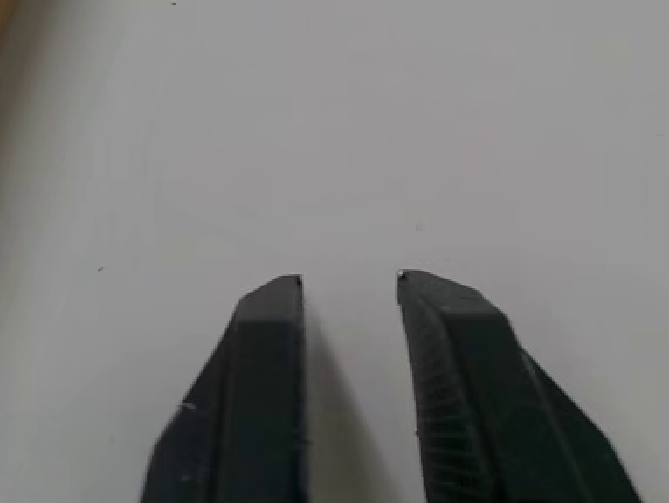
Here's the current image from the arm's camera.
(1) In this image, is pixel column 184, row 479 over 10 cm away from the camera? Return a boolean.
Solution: False
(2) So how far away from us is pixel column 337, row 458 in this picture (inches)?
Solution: 3.7 in.
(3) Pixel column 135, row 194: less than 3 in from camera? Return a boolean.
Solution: False
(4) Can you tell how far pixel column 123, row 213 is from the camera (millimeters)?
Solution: 115 mm.
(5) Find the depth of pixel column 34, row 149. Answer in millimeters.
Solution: 118 mm.
